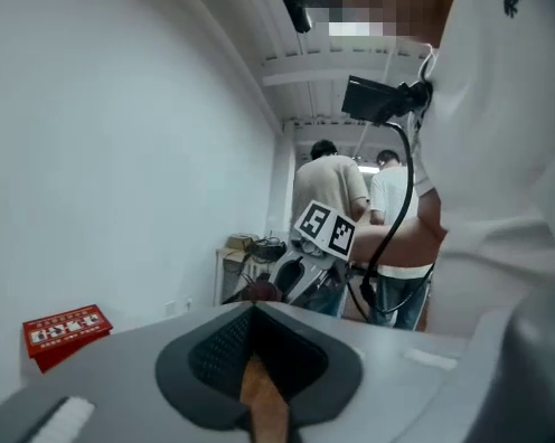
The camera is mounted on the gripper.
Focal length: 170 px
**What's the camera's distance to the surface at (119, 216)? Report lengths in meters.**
0.57 metres

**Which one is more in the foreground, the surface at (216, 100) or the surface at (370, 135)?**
the surface at (216, 100)

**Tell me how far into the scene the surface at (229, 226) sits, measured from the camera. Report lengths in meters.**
1.50 metres

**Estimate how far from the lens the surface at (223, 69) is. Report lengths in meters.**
1.07 metres

